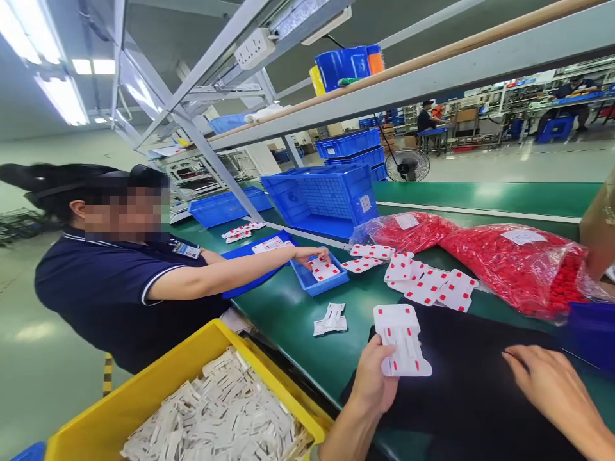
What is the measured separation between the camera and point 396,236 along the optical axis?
2.066 ft

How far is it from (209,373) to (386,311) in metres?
0.622

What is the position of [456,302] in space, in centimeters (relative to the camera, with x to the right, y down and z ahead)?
(33.1, 21.3, 39.1)

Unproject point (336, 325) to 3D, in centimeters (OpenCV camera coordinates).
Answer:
(6.9, 29.5, 46.3)

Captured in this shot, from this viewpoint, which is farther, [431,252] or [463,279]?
[431,252]

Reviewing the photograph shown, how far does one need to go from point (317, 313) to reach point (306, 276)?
153 mm

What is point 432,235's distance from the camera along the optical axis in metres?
0.585

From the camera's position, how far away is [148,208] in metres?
0.698

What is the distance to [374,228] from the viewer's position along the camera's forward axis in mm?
597

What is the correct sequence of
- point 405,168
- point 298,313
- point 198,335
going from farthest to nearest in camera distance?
point 405,168
point 198,335
point 298,313

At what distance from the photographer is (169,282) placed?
494 millimetres

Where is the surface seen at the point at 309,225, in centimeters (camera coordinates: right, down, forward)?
(1.6, -3.3, 106.4)

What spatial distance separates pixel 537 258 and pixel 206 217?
1.564 meters

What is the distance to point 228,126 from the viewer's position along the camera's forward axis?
832mm

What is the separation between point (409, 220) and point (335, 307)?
1.400ft

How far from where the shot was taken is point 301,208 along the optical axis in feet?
3.572

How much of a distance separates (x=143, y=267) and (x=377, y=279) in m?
0.562

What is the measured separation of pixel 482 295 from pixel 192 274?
65.9 cm

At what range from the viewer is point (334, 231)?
947mm

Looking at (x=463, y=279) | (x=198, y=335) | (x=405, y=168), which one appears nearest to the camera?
(x=463, y=279)

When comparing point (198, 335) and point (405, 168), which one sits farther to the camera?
point (405, 168)

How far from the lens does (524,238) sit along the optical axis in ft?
1.246

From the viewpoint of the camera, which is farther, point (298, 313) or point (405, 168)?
point (405, 168)
